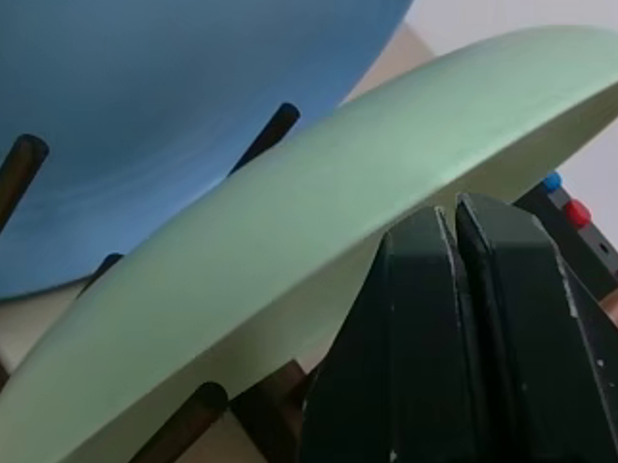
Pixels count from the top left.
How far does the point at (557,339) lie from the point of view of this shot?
2.6 inches
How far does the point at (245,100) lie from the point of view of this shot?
10.5 inches
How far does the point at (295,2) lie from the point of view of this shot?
9.5 inches
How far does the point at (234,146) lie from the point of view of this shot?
10.9 inches
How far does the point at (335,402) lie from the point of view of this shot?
2.5 inches
